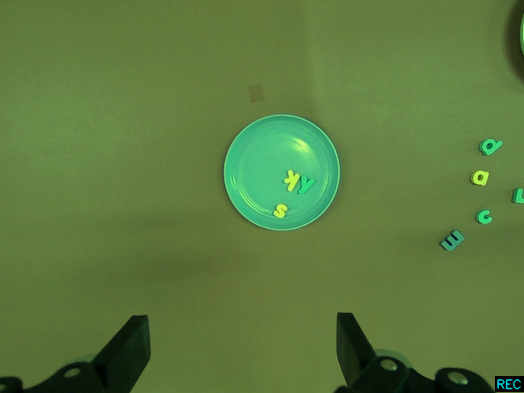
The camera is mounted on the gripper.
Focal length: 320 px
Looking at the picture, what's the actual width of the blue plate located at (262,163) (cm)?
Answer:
19.9 cm
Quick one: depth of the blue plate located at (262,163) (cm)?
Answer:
55.6 cm
